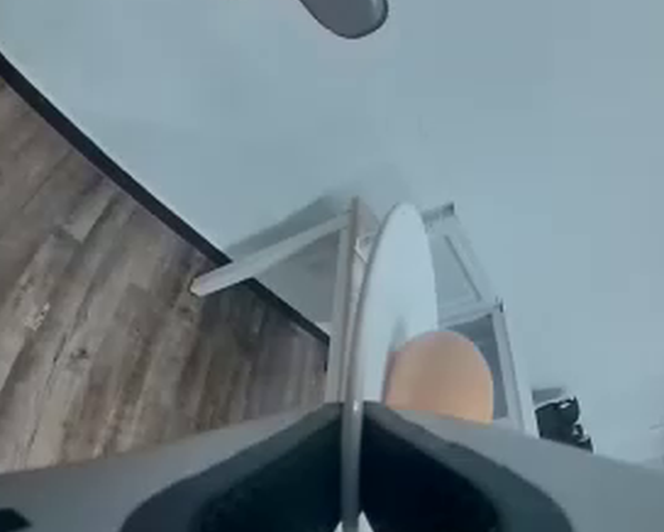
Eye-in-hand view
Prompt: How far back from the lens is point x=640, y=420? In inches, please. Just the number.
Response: 123.8

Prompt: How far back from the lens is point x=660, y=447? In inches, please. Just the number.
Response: 154.8

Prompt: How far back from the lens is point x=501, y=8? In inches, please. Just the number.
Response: 25.2

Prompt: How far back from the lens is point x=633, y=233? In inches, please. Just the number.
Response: 43.8

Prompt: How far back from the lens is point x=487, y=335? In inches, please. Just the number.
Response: 36.7

